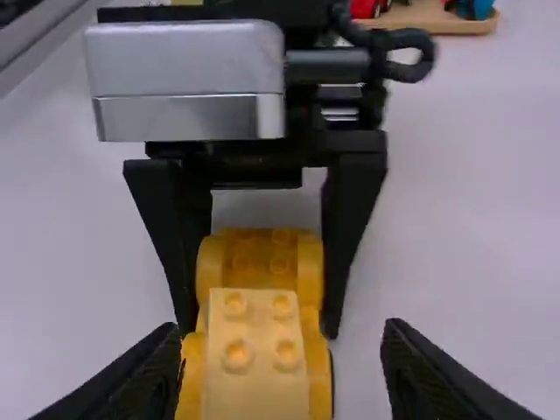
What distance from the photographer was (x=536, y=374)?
0.148 metres

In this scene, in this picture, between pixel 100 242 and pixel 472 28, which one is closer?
pixel 100 242

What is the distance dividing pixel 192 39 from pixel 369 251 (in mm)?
152

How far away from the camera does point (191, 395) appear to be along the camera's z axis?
0.110 m

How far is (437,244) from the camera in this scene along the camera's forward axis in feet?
0.636

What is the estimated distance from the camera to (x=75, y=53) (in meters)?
0.352

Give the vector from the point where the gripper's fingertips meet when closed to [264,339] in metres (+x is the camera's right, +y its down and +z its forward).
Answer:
(-0.006, 0.006, 0.016)

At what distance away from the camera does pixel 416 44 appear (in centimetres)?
8.2

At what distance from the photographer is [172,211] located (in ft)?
0.433

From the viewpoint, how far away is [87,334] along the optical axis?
0.161 meters

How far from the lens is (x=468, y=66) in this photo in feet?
1.085

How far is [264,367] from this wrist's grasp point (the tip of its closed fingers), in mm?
16

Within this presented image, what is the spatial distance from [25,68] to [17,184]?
164 mm

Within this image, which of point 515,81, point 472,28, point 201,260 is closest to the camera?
point 201,260

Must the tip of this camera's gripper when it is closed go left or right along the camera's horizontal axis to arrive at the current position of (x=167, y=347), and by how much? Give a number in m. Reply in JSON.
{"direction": "left", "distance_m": 0.029}

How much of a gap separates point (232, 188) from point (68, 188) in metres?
0.127

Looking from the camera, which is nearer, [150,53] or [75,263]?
[150,53]

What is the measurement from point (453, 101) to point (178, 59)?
28.9 centimetres

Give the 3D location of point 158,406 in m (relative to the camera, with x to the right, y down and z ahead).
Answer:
(-0.029, 0.046, 0.081)

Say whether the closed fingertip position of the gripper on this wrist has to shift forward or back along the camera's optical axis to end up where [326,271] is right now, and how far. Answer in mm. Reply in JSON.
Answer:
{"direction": "forward", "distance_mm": 48}

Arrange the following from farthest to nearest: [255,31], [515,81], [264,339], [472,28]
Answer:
[472,28] → [515,81] → [264,339] → [255,31]

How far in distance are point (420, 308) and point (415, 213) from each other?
63mm

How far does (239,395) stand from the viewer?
9.9 cm

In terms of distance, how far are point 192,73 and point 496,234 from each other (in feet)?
0.651

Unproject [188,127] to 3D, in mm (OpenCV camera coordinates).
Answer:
(-19, -17, 69)

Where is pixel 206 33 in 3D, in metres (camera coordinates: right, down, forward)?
(-0.014, -0.035, 0.066)

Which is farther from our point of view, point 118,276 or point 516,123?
point 516,123
